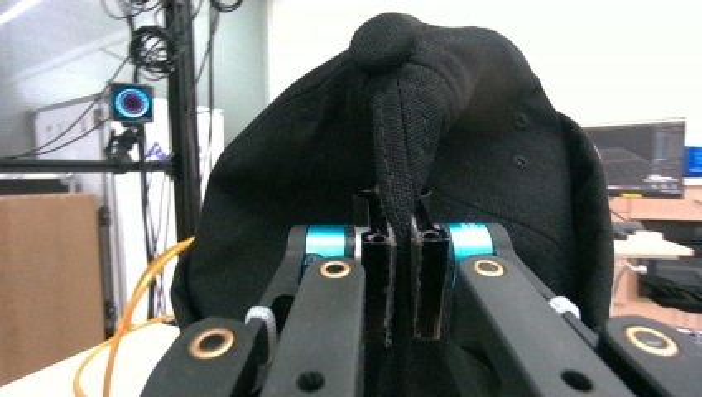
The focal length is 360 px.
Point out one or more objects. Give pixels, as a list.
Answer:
- cap [431,149]

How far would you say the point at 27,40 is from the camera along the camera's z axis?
6.989 feet

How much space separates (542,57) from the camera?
2.537 m

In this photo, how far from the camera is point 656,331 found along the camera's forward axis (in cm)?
5.6

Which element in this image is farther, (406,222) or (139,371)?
(139,371)

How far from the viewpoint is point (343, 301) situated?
6.3cm

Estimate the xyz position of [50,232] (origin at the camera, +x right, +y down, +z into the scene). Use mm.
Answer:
(-1440, 166, 1710)

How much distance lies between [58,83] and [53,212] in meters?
1.040

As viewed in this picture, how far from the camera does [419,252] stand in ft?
0.274

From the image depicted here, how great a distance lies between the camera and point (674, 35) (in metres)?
2.238

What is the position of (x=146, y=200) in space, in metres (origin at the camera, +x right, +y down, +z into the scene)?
(-0.764, 0.012, 1.338)

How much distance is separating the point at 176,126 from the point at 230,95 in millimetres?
1831

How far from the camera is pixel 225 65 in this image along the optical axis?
3.121 m

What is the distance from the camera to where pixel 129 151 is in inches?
52.12

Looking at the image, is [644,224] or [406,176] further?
[644,224]

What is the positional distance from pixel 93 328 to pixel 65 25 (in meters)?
1.896

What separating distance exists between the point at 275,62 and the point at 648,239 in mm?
3199

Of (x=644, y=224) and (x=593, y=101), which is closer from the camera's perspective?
(x=644, y=224)
